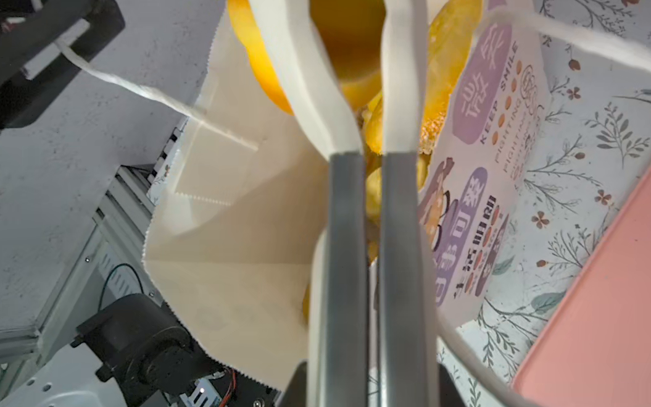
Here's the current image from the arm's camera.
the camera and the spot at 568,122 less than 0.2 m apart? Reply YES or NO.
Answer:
NO
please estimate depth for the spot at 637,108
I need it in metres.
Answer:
I'd estimate 0.325 m.
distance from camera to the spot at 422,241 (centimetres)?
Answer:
I'd estimate 7.1 cm.
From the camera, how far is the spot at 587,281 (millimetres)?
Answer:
I'd estimate 332 mm.
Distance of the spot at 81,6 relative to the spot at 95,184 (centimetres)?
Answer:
About 54.4 cm.
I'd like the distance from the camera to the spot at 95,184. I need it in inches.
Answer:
Approximately 26.4 in.
